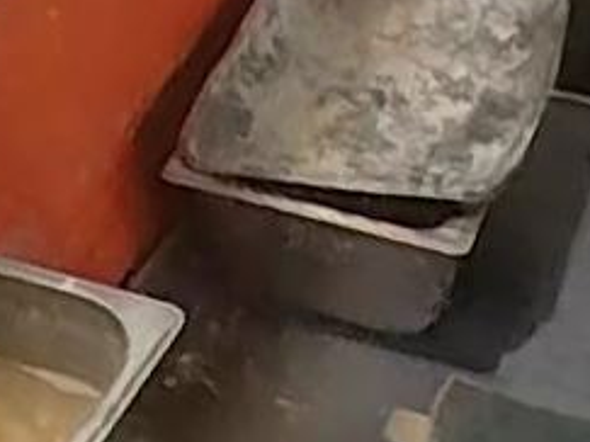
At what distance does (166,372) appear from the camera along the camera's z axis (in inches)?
44.47

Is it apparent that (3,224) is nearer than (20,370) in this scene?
No

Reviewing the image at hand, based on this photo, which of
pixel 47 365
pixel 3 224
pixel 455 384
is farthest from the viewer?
pixel 455 384

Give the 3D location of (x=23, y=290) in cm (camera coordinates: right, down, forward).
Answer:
(-14.7, 3.8, 75.7)

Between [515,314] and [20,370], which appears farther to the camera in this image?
[515,314]

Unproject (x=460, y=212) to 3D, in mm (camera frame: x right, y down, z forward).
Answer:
(132, -7, 1080)

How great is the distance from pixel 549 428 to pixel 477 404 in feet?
0.211

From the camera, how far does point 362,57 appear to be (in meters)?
1.281

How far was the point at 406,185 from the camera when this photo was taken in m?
1.118

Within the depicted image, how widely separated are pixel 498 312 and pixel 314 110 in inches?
9.77

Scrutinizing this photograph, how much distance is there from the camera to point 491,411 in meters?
1.117

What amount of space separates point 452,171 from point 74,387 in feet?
1.601

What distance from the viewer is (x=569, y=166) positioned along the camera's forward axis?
136.5cm

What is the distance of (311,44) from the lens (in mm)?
1275

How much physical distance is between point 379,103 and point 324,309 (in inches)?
7.90

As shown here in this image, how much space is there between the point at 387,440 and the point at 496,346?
16.2cm

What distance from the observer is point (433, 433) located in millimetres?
1107

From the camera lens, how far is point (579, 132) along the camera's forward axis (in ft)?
4.632

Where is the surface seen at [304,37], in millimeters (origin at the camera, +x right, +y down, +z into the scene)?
(10, -169, 1275)

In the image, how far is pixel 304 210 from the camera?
43.48 inches

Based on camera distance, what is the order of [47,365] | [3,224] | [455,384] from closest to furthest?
[47,365] < [3,224] < [455,384]

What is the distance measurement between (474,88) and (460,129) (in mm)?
56

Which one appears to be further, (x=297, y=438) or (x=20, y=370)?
(x=297, y=438)
